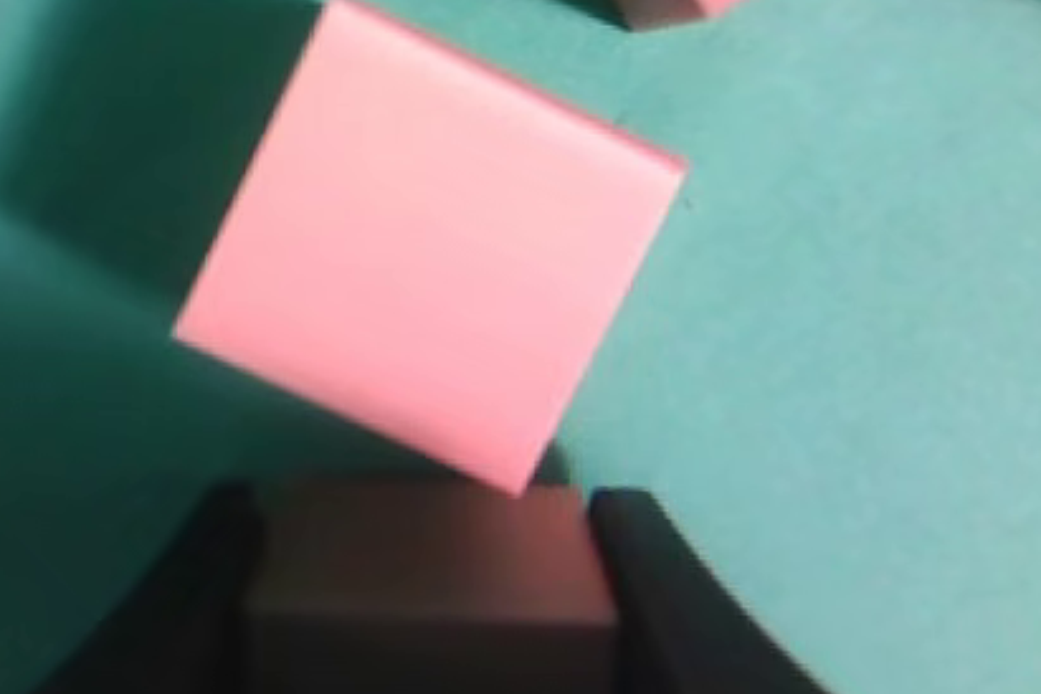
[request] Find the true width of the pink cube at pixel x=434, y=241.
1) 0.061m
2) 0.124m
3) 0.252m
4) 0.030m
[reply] 4) 0.030m
